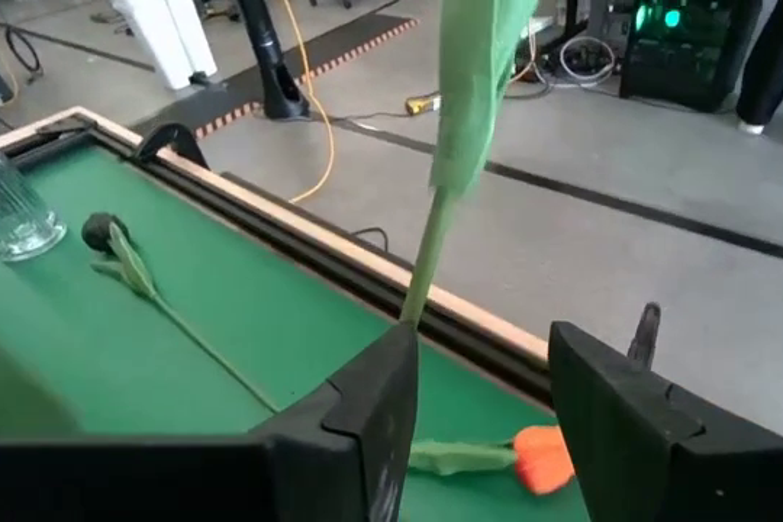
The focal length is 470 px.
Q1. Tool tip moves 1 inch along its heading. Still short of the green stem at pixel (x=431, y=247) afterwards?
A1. no

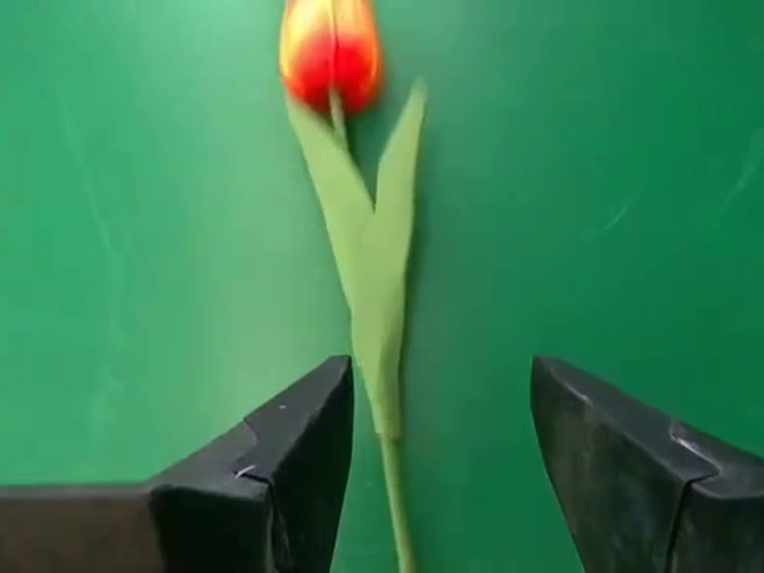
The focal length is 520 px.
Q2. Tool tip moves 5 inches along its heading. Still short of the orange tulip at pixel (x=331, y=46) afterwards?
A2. no

